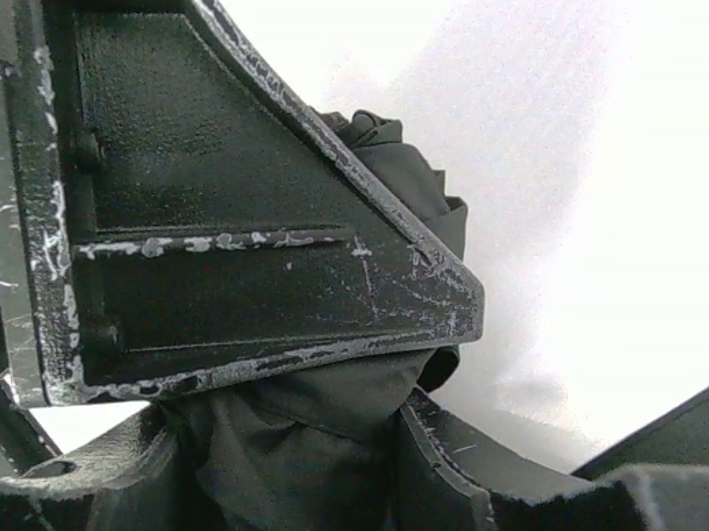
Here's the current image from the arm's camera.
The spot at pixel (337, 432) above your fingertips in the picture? no
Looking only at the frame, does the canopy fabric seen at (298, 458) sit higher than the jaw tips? no
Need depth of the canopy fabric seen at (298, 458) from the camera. 107 mm
